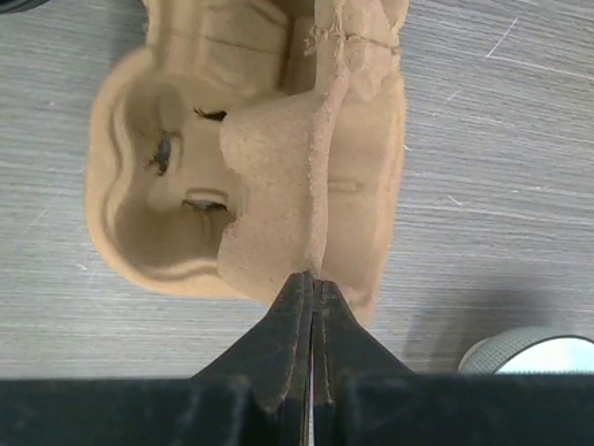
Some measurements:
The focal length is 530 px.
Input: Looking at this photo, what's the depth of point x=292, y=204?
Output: Close to 6.0 in.
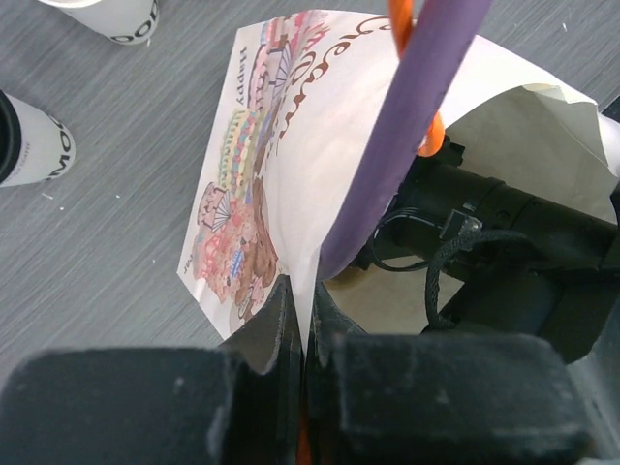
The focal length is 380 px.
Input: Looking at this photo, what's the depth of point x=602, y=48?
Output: Close to 15.6 in.
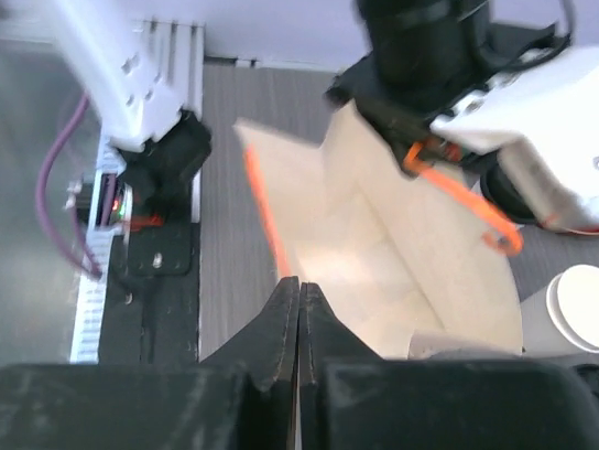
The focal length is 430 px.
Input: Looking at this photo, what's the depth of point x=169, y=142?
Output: Close to 16.2 in.
